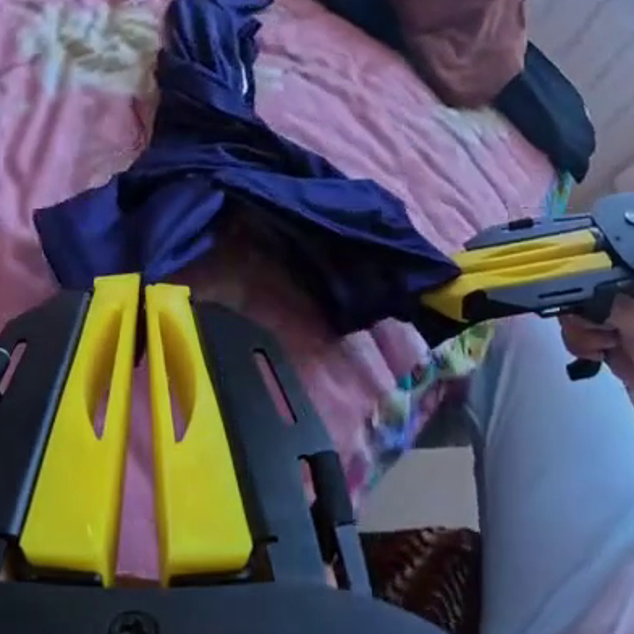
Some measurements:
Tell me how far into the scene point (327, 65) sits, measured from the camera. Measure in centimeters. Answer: 55.1 cm.
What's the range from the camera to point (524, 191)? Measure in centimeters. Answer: 66.7 cm.
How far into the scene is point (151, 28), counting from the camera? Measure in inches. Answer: 17.4 in.
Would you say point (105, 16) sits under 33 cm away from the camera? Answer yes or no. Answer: No.
